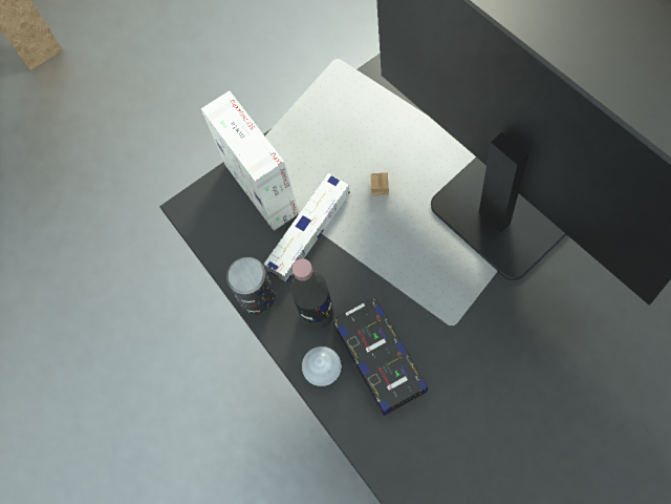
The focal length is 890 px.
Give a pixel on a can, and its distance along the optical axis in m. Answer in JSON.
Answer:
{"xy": [251, 285], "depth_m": 1.473}

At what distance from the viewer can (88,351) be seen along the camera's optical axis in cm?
238.7

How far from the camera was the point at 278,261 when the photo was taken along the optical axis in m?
1.576

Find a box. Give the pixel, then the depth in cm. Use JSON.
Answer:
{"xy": [252, 160], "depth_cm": 145.5}

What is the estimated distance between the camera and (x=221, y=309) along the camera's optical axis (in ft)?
7.870

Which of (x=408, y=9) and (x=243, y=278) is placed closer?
(x=408, y=9)

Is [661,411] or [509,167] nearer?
[509,167]

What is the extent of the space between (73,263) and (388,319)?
1272 millimetres

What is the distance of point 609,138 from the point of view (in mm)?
1135

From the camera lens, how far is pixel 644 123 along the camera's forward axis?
65.18 inches

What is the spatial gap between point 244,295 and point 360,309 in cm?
20.2

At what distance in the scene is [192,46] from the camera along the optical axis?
2714mm

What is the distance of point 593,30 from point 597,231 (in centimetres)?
56.8

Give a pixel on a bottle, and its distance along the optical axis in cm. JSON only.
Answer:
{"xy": [310, 295], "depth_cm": 141.7}

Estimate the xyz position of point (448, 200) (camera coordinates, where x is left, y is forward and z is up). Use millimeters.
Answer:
(-206, 1620, 95)

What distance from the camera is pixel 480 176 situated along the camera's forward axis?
5.353ft

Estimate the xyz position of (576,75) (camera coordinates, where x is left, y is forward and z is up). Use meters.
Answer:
(-0.463, 1.705, 0.340)

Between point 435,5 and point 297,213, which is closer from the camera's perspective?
point 435,5

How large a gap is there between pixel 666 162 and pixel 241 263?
0.707 metres

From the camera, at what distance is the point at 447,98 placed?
4.697 feet
